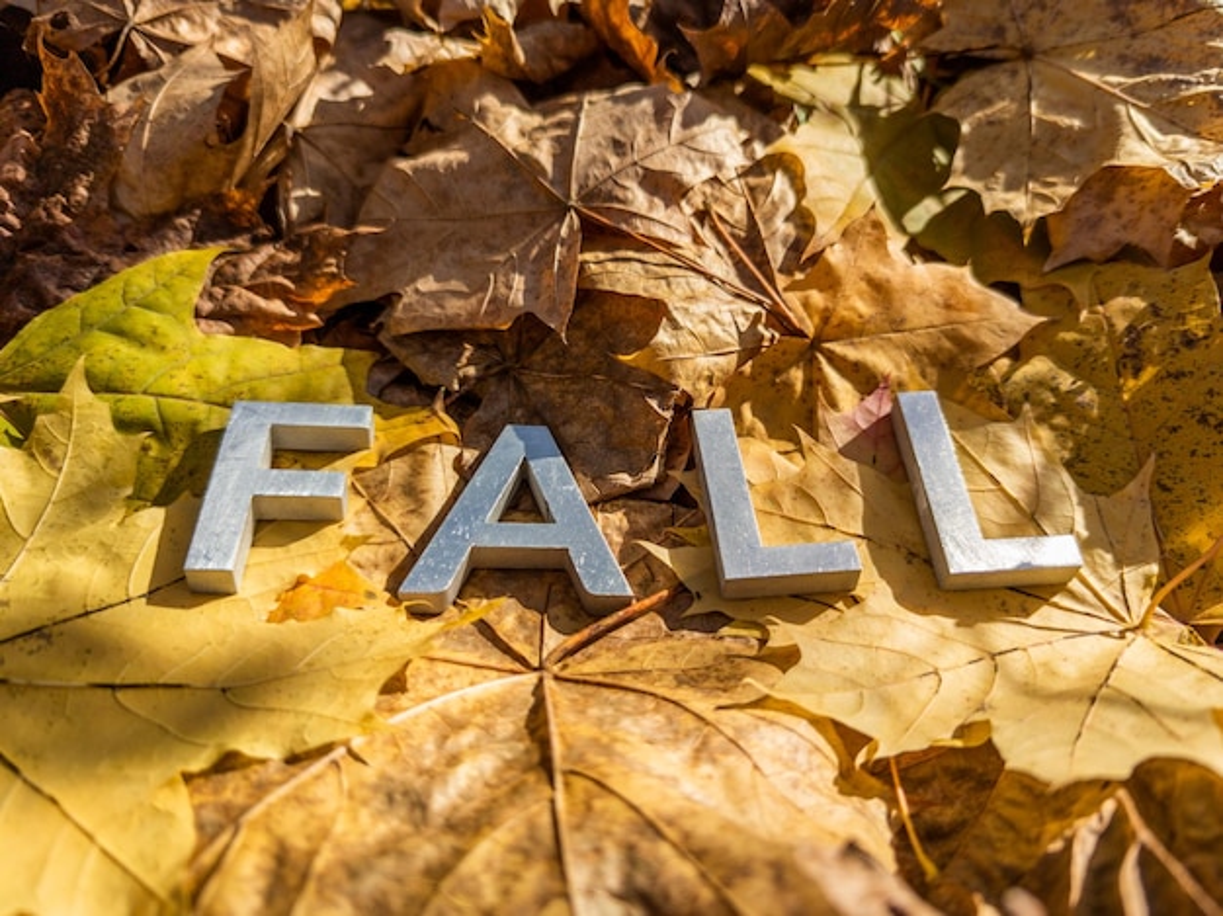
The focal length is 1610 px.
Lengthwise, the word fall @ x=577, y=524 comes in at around 146 mm.
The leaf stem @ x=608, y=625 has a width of 2 mm.
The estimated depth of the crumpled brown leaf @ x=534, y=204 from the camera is 298 mm.
